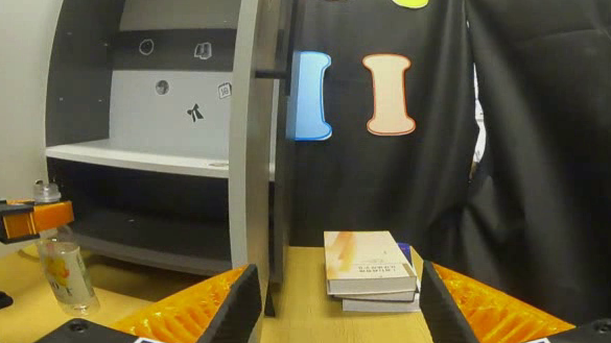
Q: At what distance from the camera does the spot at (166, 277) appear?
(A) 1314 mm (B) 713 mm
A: (B)
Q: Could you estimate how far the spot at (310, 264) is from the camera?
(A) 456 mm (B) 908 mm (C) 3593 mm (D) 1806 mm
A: (B)
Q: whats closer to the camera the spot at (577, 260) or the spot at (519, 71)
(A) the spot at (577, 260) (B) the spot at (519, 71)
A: (A)
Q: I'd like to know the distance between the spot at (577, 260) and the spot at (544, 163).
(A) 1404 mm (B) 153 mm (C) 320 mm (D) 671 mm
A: (C)
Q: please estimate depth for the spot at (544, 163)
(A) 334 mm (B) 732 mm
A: (B)
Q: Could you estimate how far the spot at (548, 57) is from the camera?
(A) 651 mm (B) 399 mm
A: (A)
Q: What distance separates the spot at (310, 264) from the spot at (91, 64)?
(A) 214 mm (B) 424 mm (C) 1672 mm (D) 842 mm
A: (D)
